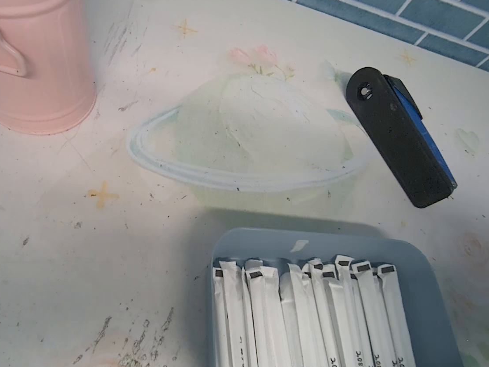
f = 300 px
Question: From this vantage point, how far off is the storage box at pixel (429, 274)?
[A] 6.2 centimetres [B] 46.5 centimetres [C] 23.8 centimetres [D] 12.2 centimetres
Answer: [C] 23.8 centimetres

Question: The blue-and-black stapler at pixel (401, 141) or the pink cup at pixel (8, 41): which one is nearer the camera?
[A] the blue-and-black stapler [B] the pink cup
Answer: [B] the pink cup

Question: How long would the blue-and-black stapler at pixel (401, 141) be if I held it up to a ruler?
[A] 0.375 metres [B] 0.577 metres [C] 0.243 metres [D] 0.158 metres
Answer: [D] 0.158 metres

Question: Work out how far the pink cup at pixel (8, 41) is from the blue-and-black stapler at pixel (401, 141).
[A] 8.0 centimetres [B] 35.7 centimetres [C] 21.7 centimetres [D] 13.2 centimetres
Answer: [B] 35.7 centimetres

